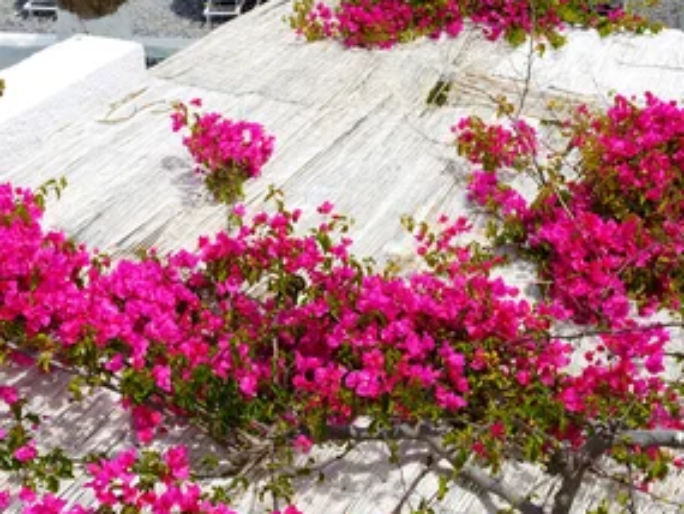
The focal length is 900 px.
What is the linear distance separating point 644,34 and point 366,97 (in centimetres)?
246

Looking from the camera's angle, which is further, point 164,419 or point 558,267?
point 558,267

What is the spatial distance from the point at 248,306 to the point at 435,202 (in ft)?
4.51

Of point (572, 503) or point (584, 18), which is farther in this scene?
point (584, 18)

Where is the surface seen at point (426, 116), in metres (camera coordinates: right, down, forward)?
(0.52, -0.87, 5.54)

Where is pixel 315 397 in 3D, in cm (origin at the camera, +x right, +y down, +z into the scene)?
(-9, 48, 316)

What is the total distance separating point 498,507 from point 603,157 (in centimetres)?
219

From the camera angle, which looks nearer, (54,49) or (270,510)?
(270,510)

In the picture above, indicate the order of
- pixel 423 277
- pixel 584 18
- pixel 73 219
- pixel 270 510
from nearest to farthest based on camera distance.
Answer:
1. pixel 270 510
2. pixel 423 277
3. pixel 73 219
4. pixel 584 18

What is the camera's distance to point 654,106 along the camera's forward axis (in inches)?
197

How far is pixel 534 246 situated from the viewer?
4.28 metres

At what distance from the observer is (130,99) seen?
5.64m

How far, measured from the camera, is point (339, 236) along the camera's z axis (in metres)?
4.29

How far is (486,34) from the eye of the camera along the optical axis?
6.71m

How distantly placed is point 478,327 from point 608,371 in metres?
0.49

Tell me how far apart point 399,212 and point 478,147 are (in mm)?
662

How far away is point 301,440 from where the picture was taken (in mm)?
3029

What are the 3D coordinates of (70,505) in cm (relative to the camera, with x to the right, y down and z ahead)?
(-86, 79, 296)

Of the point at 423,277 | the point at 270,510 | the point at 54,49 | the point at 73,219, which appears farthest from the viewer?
the point at 54,49

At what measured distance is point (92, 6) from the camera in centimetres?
1210

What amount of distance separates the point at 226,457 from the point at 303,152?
7.67 ft

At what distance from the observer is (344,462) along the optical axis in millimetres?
3166

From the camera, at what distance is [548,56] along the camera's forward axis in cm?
640
